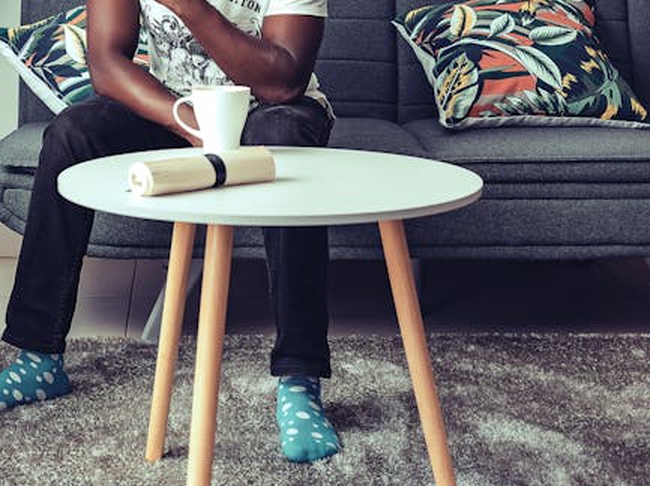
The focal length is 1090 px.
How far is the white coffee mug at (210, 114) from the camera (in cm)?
144.5
